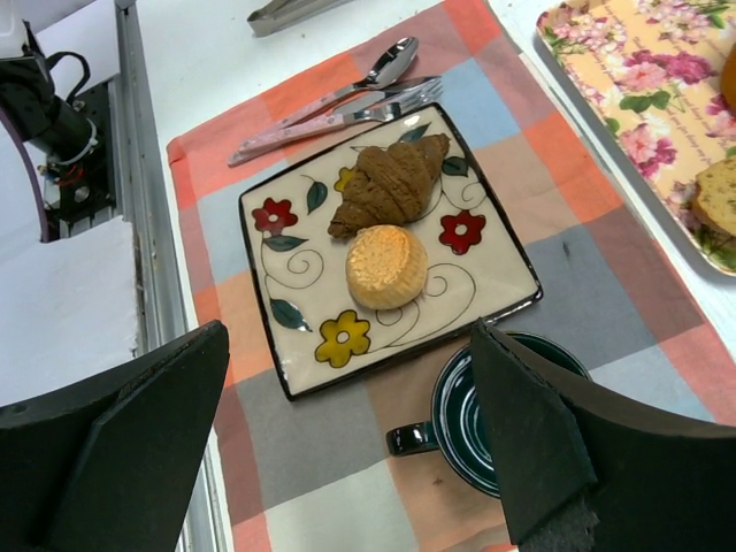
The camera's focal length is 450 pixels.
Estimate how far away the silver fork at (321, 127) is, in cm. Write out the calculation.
True size ≈ 22.7 cm
Edges: (230, 156), (442, 91)
Size in pixels = √((442 - 230)² + (156 - 91)²) = 222 px
Distance from the camera = focal length · true size / size in pixels = 450 · 22.7 / 222 = 46.0 cm
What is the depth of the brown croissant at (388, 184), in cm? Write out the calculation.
True size ≈ 6.2 cm
Edges: (356, 172), (428, 200)
Size in pixels = √((428 - 356)² + (200 - 172)²) = 77 px
Distance from the camera = focal length · true size / size in pixels = 450 · 6.2 / 77 = 36.2 cm
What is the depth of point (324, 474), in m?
0.335
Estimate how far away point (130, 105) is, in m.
0.571
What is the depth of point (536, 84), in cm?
40.1
